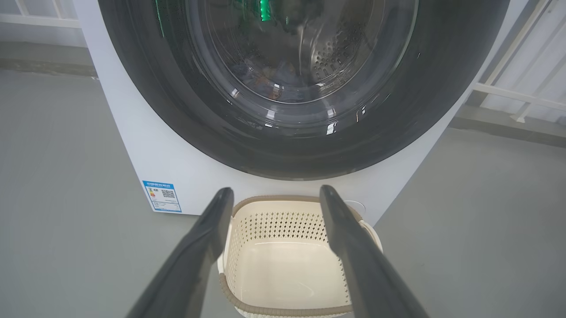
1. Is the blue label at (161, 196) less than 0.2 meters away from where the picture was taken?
no
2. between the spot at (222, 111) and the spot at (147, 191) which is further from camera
the spot at (147, 191)
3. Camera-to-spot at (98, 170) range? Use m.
approximately 0.633 meters
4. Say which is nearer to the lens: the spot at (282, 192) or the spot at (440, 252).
the spot at (282, 192)
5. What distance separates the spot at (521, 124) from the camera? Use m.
approximately 1.199 meters
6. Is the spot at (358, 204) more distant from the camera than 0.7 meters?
no
